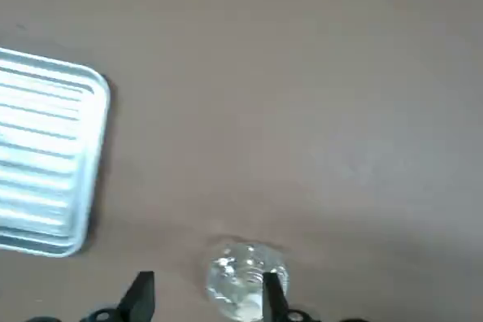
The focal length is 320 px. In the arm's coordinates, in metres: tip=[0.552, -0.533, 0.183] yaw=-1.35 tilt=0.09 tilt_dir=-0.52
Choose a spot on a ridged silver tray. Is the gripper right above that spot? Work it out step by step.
Ridged silver tray: at (35, 110)
Spot straight below the gripper: (211, 219)
Offset right in the image ≈ -0.181 m
Offset up in the image ≈ 0.116 m
Image right, in the arm's axes = (cos(yaw), sin(yaw)) = (cos(-1.35), sin(-1.35)) = (0.219, -0.976)
Image up, in the arm's axes = (-sin(yaw), cos(yaw)) = (0.976, 0.219)
Move = offset right × image right + offset up × image up = -0.181 × (0.219, -0.976) + 0.116 × (0.976, 0.219) = (0.074, 0.202) m
Target = tip + move = (0.552, -0.533) + (0.074, 0.202) = (0.626, -0.331) m
Length of the move = √(0.074² + 0.202²) = 0.215 m
Lined up (within 0.02 m)? 0.215 ≥ 0.02, so no
